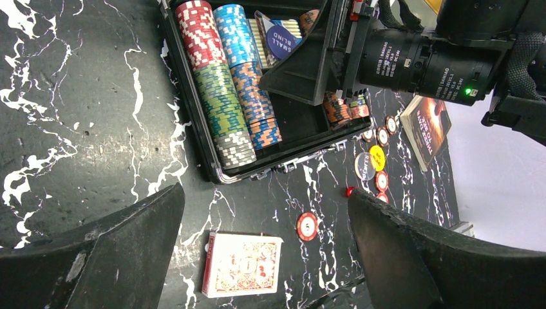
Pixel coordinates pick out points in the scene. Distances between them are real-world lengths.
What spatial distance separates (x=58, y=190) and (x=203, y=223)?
13.9 centimetres

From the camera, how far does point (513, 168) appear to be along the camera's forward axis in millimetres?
661

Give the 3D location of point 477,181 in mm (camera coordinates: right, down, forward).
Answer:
(549, 64, 720)

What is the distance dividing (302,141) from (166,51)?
19.9cm

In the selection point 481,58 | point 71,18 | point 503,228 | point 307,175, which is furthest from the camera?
point 503,228

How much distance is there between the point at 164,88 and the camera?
0.301 metres

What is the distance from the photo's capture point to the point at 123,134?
0.893 feet

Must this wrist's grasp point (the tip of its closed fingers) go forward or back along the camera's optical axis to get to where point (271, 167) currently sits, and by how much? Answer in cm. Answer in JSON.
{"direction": "forward", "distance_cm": 17.3}

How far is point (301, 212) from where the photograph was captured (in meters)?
0.398

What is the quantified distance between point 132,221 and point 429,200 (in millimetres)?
688

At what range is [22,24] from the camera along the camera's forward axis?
0.234 metres

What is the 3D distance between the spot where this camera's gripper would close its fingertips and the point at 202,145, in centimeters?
16.5

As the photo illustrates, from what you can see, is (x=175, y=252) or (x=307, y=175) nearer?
(x=175, y=252)

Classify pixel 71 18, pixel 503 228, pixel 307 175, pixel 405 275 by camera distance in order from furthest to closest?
1. pixel 503 228
2. pixel 307 175
3. pixel 71 18
4. pixel 405 275

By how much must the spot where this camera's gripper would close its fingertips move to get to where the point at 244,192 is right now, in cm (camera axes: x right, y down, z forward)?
(-2.7, 2.6, 19.7)

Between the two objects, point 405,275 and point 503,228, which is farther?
point 503,228

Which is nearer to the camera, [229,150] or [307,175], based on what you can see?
[229,150]

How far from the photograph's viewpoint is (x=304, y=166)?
0.412 meters

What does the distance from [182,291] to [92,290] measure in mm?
244

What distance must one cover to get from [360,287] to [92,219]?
0.411 metres

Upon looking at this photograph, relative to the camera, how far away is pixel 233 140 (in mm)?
290

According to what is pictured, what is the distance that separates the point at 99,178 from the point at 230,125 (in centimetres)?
13.3

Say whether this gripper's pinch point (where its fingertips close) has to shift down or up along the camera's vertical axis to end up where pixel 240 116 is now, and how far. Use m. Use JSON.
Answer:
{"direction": "up", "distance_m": 0.061}

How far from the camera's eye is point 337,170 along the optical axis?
0.454 meters

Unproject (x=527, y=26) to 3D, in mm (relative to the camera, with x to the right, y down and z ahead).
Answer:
(185, -94, 196)

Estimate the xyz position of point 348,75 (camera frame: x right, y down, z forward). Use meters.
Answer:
(0.075, -0.077, 0.260)

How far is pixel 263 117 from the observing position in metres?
0.316
